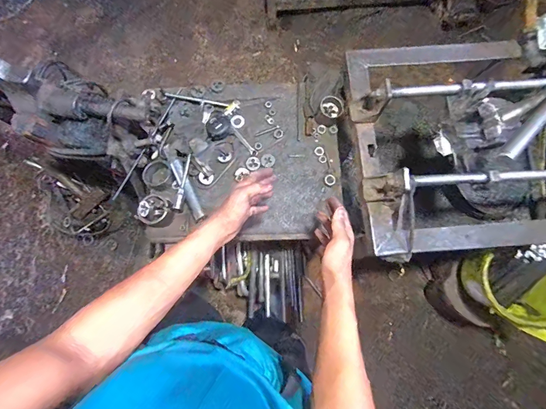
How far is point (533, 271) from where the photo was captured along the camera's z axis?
2.663 feet

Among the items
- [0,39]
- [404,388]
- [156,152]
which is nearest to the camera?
[156,152]

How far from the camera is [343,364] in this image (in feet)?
1.363

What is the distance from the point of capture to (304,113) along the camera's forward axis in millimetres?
837

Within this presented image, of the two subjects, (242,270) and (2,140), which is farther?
(2,140)

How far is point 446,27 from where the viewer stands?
5.018ft

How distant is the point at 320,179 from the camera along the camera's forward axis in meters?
0.813

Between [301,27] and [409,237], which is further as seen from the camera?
[301,27]

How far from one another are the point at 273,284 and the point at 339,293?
679 mm

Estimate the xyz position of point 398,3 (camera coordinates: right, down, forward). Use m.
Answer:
(0.601, -0.967, 1.516)

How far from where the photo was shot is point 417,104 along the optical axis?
1.144 meters

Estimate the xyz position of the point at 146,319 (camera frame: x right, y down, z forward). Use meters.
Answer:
(-0.161, 0.147, 0.426)

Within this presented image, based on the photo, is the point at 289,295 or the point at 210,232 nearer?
the point at 210,232

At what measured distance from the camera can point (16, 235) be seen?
153.1 cm

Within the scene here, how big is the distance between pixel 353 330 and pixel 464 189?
825 mm

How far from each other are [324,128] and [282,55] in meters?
0.943

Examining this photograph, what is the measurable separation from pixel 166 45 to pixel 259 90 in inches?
41.98

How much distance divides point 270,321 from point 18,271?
1218 mm

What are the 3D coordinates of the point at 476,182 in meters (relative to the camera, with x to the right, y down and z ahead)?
(0.397, -0.044, 0.627)

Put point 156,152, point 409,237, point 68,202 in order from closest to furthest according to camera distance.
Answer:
point 409,237 < point 156,152 < point 68,202

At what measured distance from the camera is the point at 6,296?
1477 millimetres

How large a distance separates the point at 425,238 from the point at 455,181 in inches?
5.87

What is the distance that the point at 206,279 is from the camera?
1.378 meters
